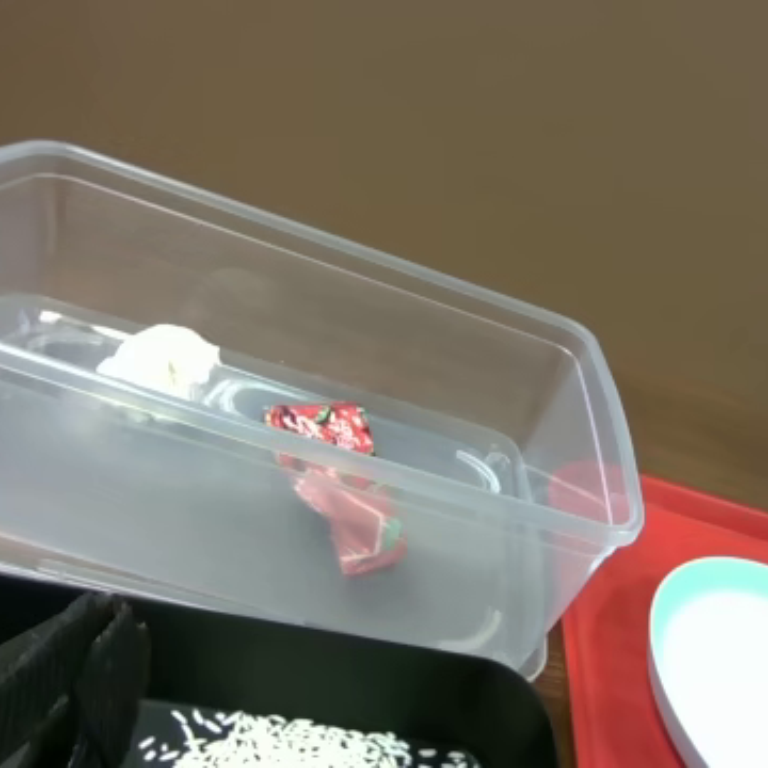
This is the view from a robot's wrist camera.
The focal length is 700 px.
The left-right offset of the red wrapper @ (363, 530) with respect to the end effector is 4 cm left.
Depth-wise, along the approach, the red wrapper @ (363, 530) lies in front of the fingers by 13 cm.
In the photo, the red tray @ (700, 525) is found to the right of the gripper.
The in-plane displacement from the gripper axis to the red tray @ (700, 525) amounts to 15 cm right and 21 cm down.
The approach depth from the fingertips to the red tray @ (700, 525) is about 30 cm.
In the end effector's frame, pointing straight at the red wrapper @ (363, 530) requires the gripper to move down.
